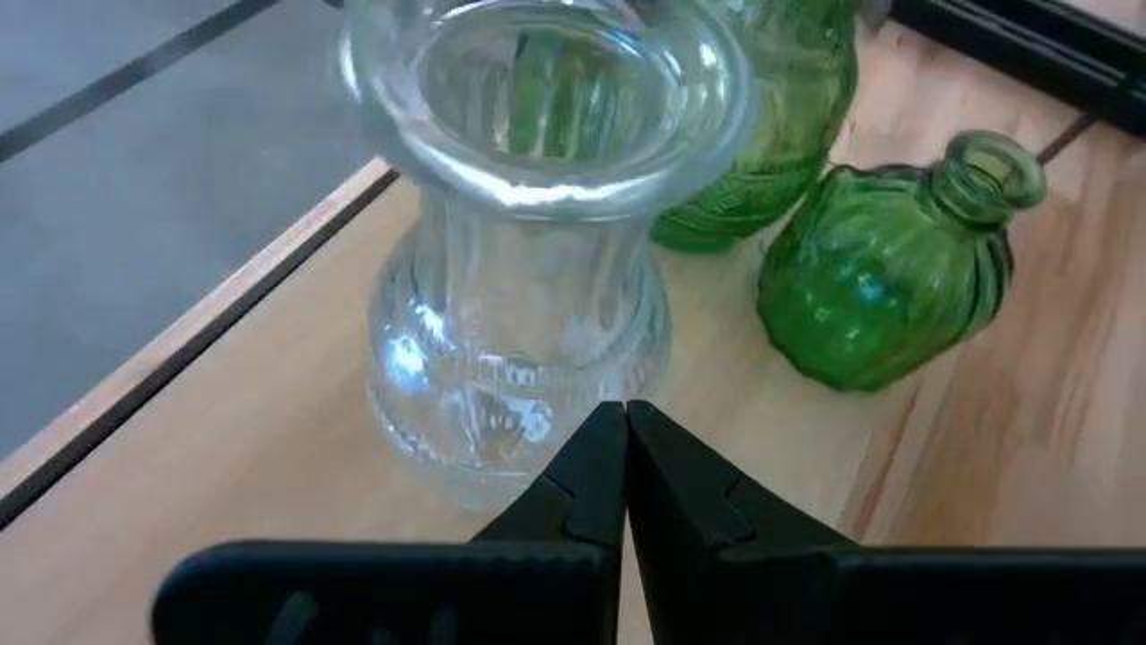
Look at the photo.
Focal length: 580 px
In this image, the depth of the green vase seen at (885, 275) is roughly 17 centimeters.
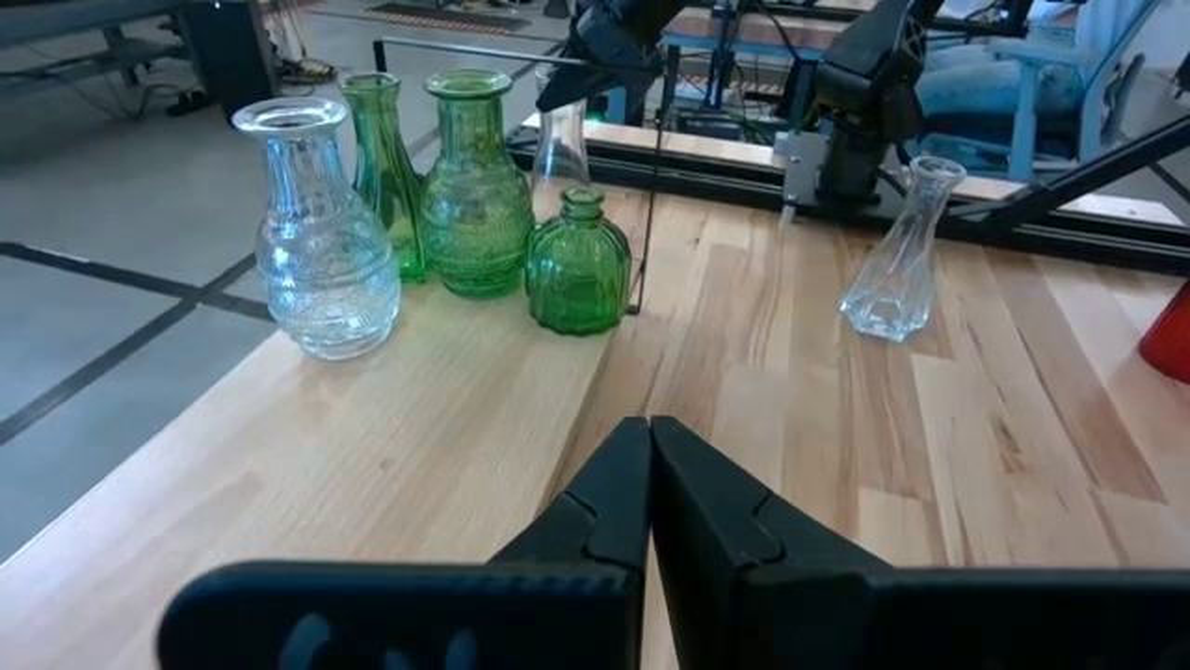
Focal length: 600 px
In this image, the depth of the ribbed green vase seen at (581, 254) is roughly 36 centimeters.
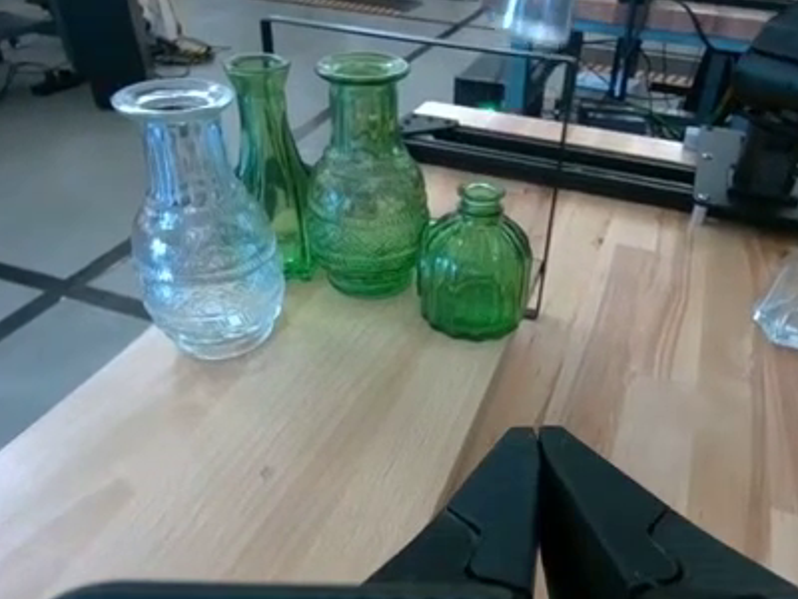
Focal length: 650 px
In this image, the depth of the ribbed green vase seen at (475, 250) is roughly 36 centimeters.
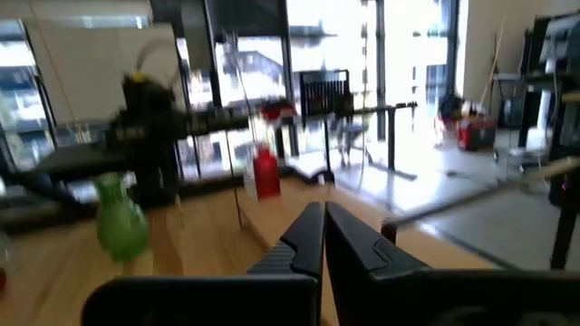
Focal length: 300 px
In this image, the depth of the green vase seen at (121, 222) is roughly 47 centimeters.
